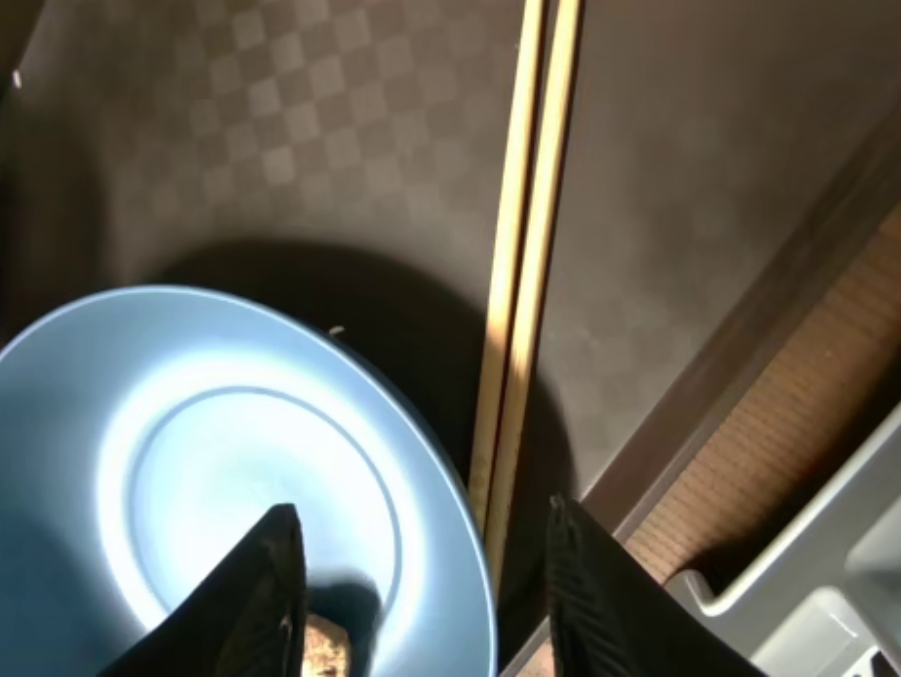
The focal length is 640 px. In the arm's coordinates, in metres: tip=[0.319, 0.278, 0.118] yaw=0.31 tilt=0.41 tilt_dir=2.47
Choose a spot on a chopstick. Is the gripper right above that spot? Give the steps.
Chopstick: pixel (523, 344)
Going straight down, the gripper lands at: (519, 395)
Error right in the image: about 0.001 m
Error up in the image: about 0.017 m
Image right, in the arm's axes = (cos(yaw), sin(yaw)) = (cos(0.31), sin(0.31)) = (0.952, 0.305)
Image up, in the arm's axes = (-sin(yaw), cos(yaw)) = (-0.305, 0.952)
Move = error right * image right + error up * image up = 0.001 * (0.952, 0.305) + 0.017 * (-0.305, 0.952) = (-0.004, 0.016) m
New position = tip + move = (0.319, 0.278) + (-0.004, 0.016) = (0.315, 0.294) m
Distance to move = sqrt((-0.004)^2 + 0.016^2) = 0.016 m
Lined up (within 0.02 m)? 0.016 < 0.02, so yes
